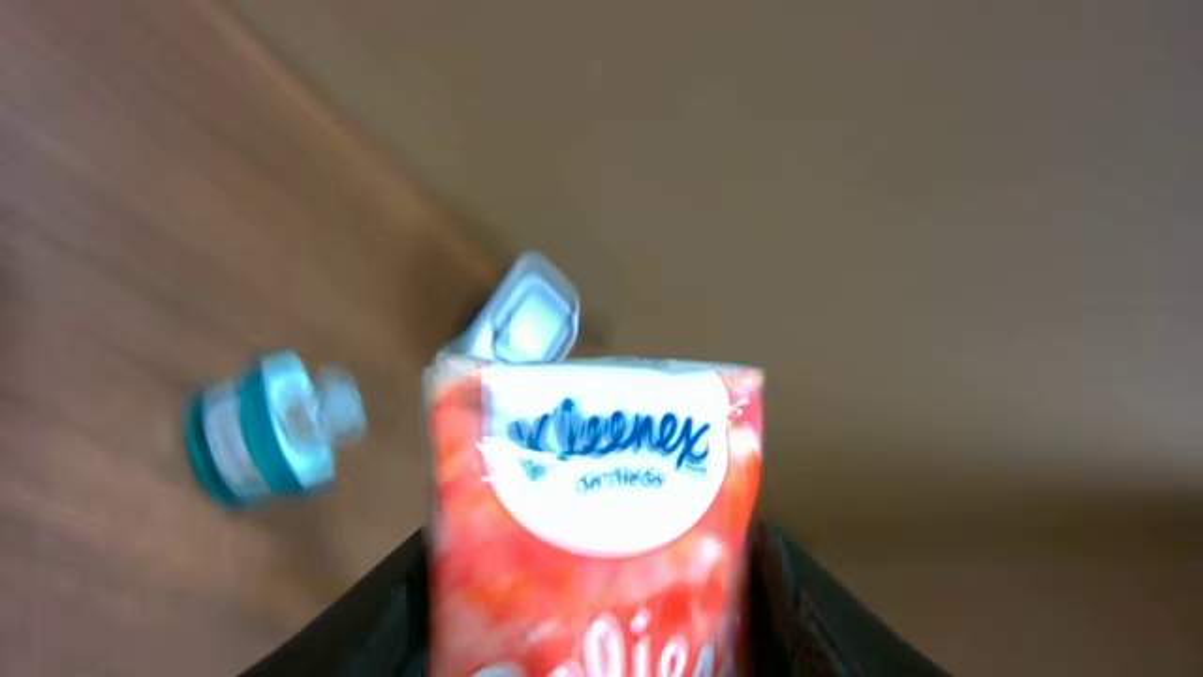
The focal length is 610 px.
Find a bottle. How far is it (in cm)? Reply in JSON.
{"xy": [273, 420], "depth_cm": 31.4}
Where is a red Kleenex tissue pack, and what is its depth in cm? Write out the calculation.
Position in the image: (594, 452)
Edges: (433, 517), (750, 517)
Size in pixels = 750 - 433 = 317 px
Actual size ≈ 4.1 cm
Depth = focal length · actual size / size in pixels = 610 · 4.1 / 317 = 7.9 cm
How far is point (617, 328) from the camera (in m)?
0.720
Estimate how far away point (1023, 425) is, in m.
0.689
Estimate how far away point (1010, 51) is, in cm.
39.7
